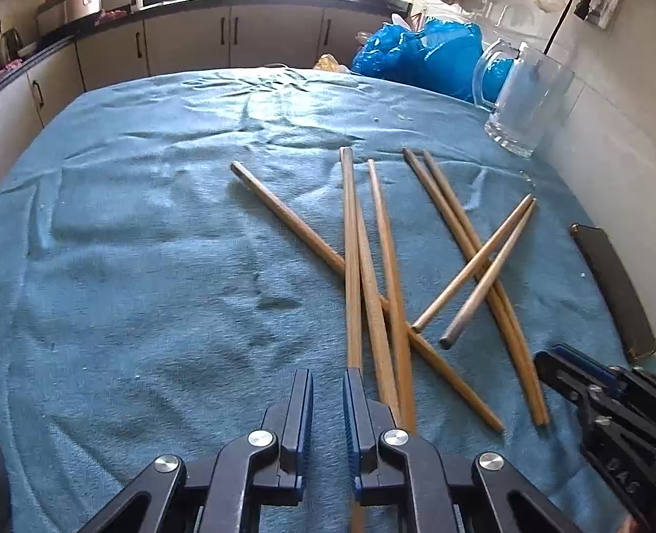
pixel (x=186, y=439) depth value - 4.2 inches
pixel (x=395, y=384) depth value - 5.1 inches
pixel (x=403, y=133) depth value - 11.4 inches
